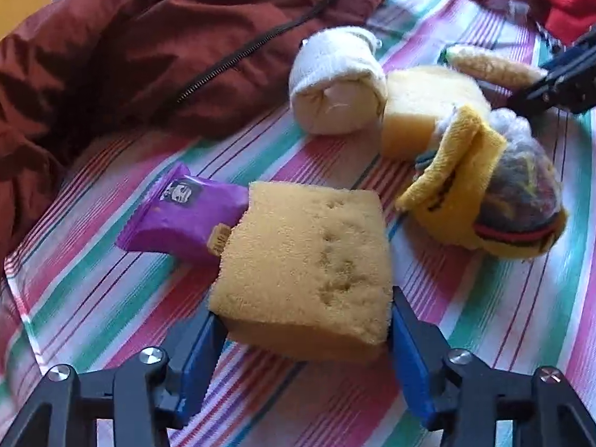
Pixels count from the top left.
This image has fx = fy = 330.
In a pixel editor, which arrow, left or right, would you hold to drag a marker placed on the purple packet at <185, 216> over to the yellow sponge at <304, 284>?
Right.
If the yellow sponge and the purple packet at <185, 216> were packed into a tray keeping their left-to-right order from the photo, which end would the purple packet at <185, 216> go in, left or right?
Left.
